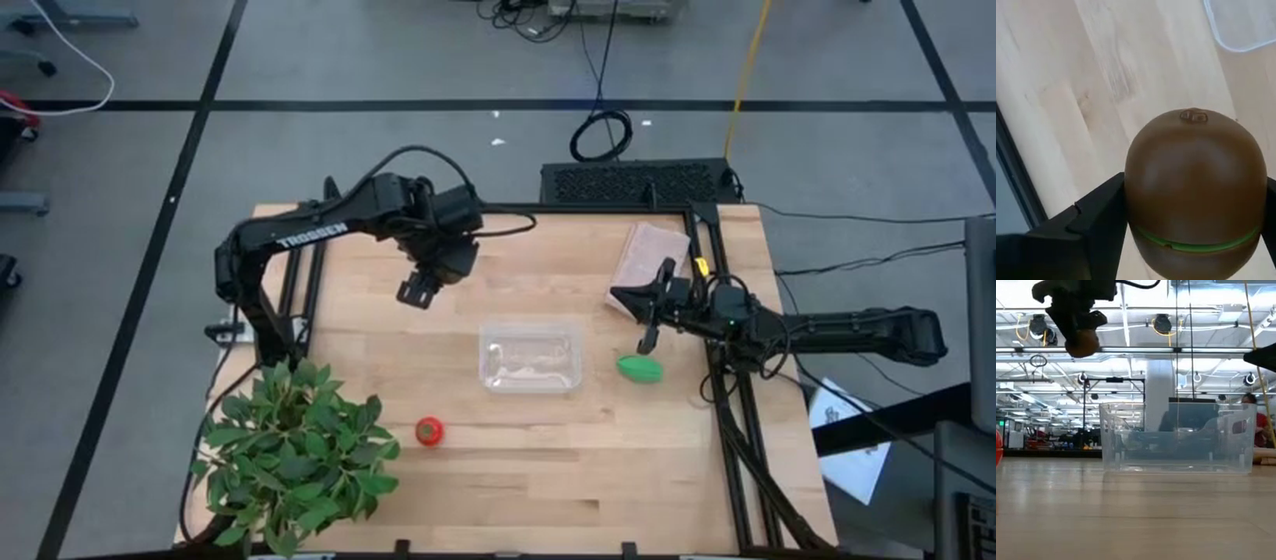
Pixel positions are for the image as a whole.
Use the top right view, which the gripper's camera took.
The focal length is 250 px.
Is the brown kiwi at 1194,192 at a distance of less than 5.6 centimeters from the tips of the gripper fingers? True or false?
True.

